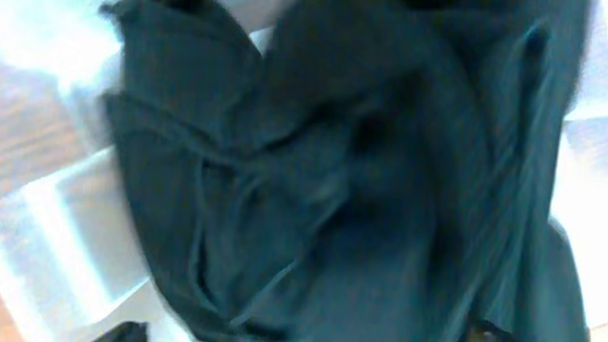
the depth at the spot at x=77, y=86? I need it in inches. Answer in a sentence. The range from the camera to the spot at x=77, y=86 is 12.4 in.
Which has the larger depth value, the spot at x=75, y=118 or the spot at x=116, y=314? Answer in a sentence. Between the spot at x=116, y=314 and the spot at x=75, y=118, the one that lies farther from the camera is the spot at x=75, y=118.
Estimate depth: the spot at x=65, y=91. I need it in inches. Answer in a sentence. In this image, the depth of the spot at x=65, y=91 is roughly 12.4 in.
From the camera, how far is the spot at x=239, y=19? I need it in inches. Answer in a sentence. The camera is separated from the spot at x=239, y=19 by 12.5 in.
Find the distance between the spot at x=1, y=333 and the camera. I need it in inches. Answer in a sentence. The spot at x=1, y=333 has a depth from the camera of 13.6 in.
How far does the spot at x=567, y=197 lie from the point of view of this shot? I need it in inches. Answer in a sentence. The estimated depth of the spot at x=567, y=197 from the camera is 14.2 in.
